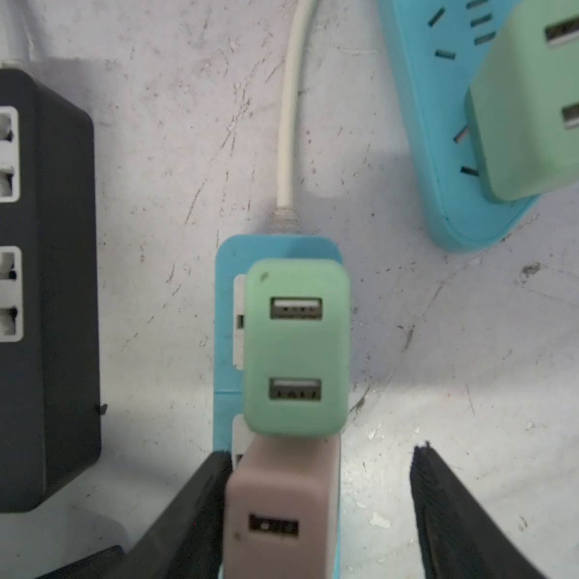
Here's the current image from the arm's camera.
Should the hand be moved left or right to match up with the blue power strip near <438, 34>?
right

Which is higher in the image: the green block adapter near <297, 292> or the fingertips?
the green block adapter near <297, 292>

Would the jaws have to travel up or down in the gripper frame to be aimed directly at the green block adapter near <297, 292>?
up

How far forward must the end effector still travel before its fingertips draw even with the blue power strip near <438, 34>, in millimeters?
85 mm

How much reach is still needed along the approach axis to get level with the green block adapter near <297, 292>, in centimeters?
0.6 cm

